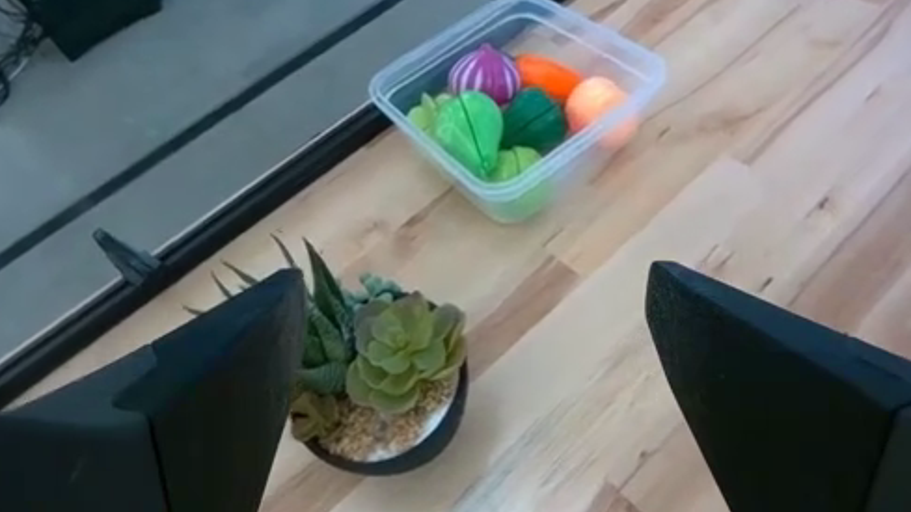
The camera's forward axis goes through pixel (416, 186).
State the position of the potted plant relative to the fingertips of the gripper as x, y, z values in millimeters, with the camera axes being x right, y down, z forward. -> (-29, 85, 198)
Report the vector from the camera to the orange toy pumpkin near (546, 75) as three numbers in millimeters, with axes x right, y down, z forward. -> (103, -89, 481)
